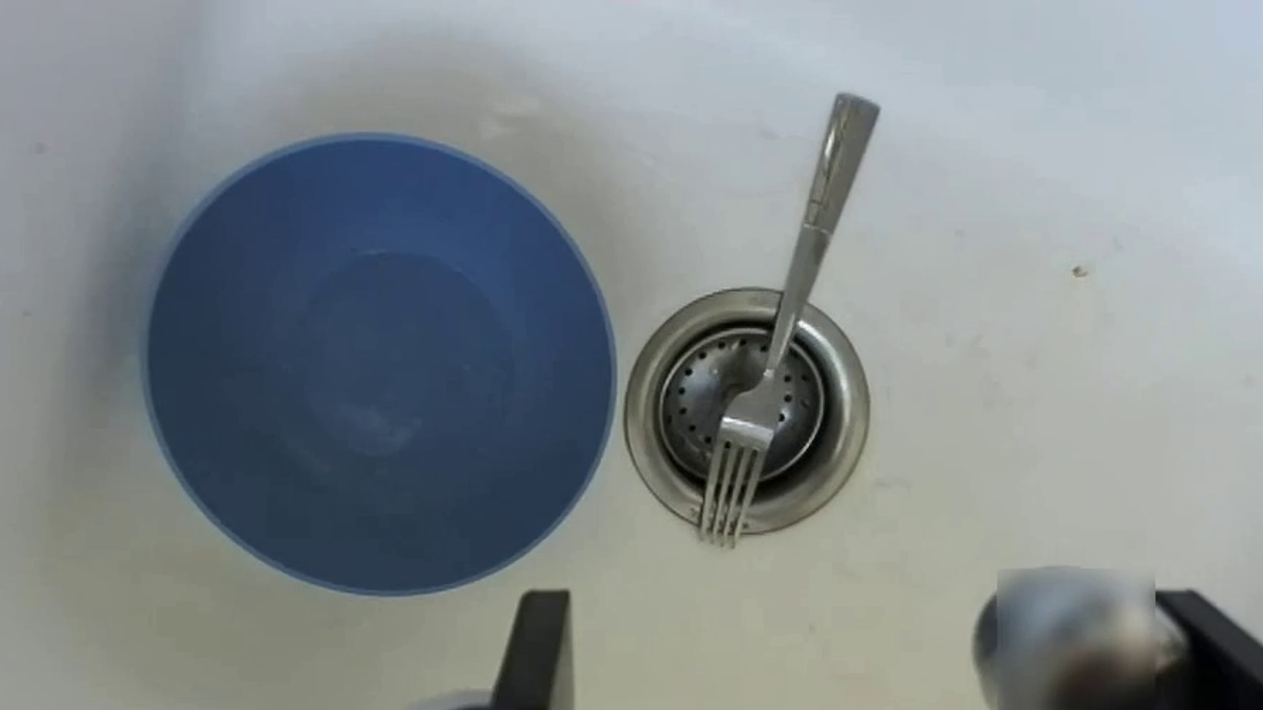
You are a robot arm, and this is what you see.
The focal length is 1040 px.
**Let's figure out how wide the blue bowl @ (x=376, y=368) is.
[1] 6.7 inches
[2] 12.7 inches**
1

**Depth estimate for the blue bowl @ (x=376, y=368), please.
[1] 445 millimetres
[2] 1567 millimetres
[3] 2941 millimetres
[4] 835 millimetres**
1

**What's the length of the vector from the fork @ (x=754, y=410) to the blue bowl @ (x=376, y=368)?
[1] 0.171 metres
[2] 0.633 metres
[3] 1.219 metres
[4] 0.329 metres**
1

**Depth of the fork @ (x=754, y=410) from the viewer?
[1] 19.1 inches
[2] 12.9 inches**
1

